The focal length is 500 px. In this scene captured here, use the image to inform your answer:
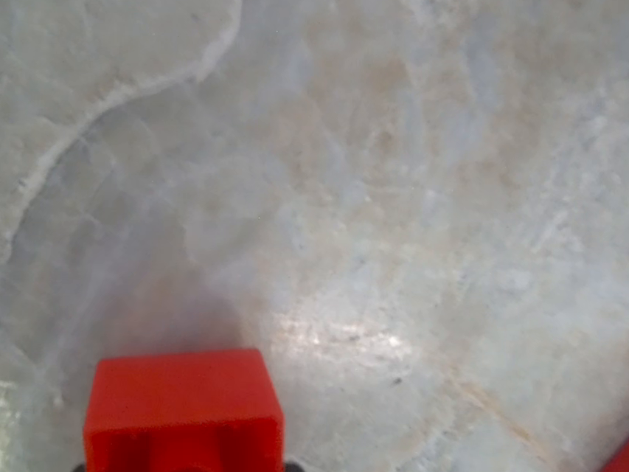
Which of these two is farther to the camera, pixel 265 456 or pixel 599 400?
pixel 599 400

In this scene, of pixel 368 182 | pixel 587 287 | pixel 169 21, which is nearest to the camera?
pixel 169 21

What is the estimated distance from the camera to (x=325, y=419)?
0.372 ft

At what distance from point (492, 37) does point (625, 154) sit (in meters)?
0.037

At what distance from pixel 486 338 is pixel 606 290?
0.027 metres

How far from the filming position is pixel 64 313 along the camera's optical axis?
0.088 metres

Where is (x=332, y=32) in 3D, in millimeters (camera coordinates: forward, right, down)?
(90, 2, -34)

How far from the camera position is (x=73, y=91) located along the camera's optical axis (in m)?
0.078

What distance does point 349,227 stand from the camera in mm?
102

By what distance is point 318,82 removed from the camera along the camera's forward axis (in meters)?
0.092

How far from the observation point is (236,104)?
0.088 metres

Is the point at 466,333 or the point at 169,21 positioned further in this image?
the point at 466,333

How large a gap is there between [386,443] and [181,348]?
0.051 meters

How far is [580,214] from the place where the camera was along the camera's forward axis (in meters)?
0.117

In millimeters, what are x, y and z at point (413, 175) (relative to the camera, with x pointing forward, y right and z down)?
(103, 17, -11)

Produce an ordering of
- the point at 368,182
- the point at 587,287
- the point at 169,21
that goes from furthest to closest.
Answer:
the point at 587,287, the point at 368,182, the point at 169,21

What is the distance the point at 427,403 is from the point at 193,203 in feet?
0.220

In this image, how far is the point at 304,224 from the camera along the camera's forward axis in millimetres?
99

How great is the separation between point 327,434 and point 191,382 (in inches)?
1.58

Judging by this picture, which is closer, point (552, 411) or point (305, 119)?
point (305, 119)

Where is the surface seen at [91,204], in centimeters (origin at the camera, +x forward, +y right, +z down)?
(8.4, -4.1, -0.5)

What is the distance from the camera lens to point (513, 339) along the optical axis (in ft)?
0.399
